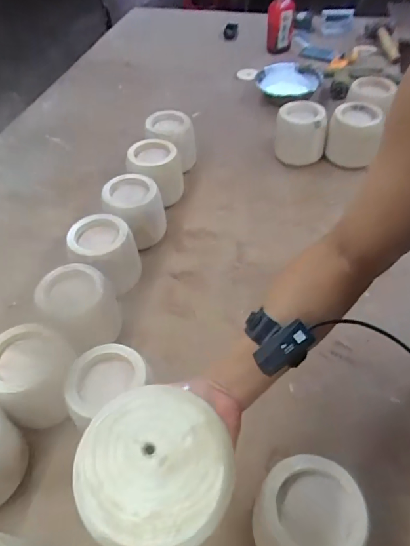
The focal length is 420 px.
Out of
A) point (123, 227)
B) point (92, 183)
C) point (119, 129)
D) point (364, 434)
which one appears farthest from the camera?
point (119, 129)

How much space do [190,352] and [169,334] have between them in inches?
2.63

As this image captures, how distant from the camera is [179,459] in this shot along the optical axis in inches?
14.01

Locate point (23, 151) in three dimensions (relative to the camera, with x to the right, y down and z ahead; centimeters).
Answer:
(-50.6, -34.1, 115.8)

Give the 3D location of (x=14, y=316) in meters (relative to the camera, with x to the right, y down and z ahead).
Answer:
(-0.380, 0.088, 0.836)

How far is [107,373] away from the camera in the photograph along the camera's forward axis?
2.071ft

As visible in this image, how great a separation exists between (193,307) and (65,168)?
23.65 inches

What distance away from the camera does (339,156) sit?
1.045m

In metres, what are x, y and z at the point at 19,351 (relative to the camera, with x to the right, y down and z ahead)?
(-0.299, 0.127, 0.674)

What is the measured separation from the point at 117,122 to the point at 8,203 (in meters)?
0.460

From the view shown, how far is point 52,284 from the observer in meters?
0.718

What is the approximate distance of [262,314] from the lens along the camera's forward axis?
19.90 inches

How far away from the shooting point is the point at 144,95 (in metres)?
1.401

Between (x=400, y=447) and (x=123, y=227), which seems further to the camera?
(x=123, y=227)

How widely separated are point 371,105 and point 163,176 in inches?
21.33

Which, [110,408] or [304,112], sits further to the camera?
[304,112]

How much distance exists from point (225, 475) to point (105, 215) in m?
0.614

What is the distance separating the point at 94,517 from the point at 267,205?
0.800m

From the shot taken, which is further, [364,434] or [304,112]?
[304,112]

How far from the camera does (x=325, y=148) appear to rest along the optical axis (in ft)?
3.431

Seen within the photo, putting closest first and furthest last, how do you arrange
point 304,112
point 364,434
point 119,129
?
point 364,434, point 304,112, point 119,129

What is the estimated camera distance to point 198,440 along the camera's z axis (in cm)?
36.4

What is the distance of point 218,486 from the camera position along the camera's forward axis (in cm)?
34.8
